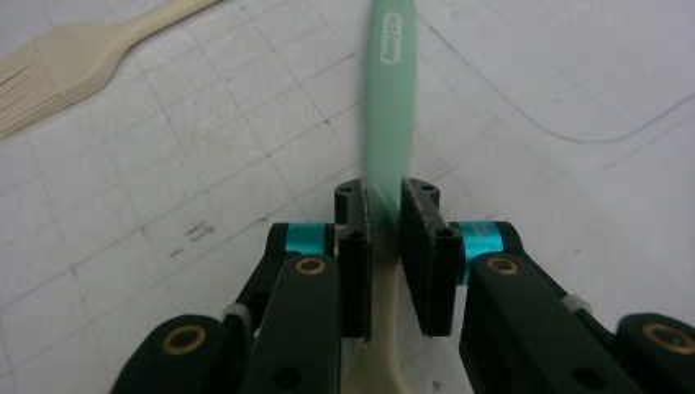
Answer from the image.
closest to lens, the spot at pixel (382,347) or the spot at pixel (576,133):
The spot at pixel (382,347)
the spot at pixel (228,91) z distance from camera:
13.3cm
sensor-to-spot at pixel (664,74) distance:
12.5cm
camera depth of the spot at pixel (254,142):
12.4cm
the spot at pixel (45,63) depth estimate:
13.2cm
sensor-to-spot at pixel (654,115) distance:
11.9cm
